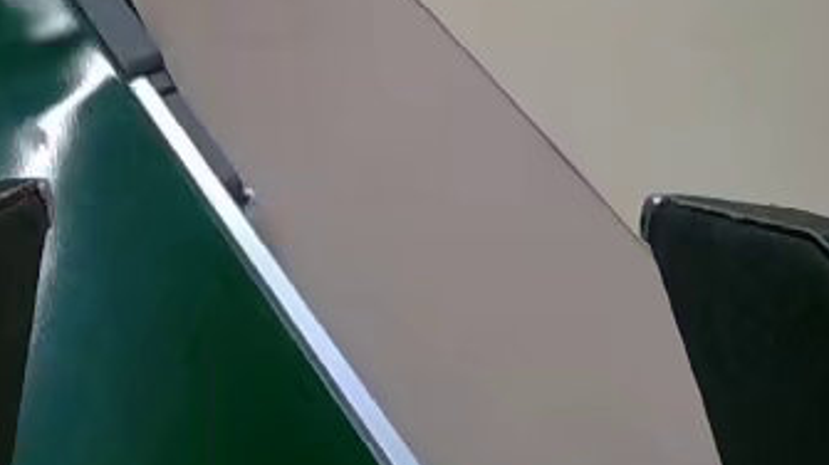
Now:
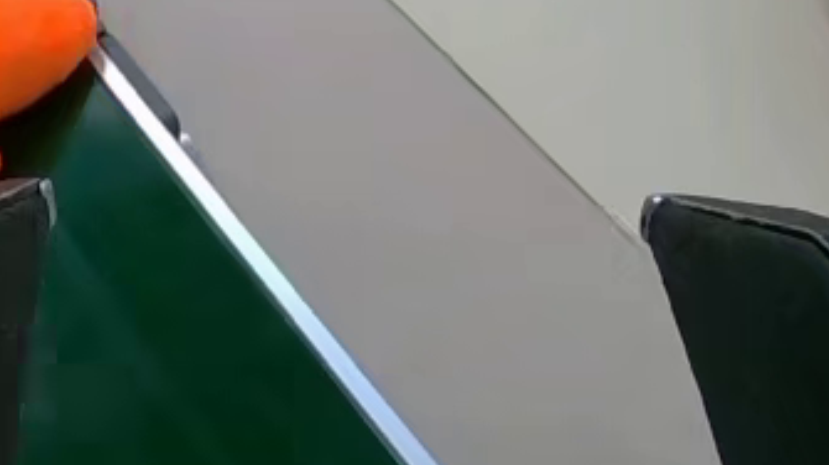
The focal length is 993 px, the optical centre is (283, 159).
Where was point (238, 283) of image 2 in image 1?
[291, 364]
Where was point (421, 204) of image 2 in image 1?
[489, 269]
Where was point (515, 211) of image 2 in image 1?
[588, 281]
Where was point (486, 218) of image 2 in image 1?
[556, 288]
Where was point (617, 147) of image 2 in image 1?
hidden
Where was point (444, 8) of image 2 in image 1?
[520, 61]
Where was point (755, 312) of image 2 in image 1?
on the gripper
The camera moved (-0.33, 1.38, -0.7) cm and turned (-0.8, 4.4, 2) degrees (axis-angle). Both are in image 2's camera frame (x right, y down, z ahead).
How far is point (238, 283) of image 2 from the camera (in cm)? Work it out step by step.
Same point in image 1: (291, 364)
Lens distortion: small
Without the rotation = (291, 364) rotated by (0.8, -4.4, -2) degrees = (222, 351)
Shift in y = 351 − 283 = 68 px
Pixels from centre = 351 − 159 = 192 px
Depth = (focal length × move down − pixels from centre × move ahead) / shift = (993 × 1.38 − 192 × (-0.7)) / 68 = (1370.34 − (-134.4)) / 68 = 1504.74 / 68 = 22.1 cm
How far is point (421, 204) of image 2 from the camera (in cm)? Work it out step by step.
Same point in image 1: (489, 269)
Lens distortion: small
Without the rotation = (489, 269) rotated by (0.8, -4.4, -2) degrees = (414, 248)
Shift in y = 248 − 204 = 44 px
Pixels from centre = 248 − 159 = 89 px
Depth = (focal length × move down − pixels from centre × move ahead) / shift = (993 × 1.38 − 89 × (-0.7)) / 44 = (1370.34 − (-62.3)) / 44 = 1432.64 / 44 = 32.6 cm
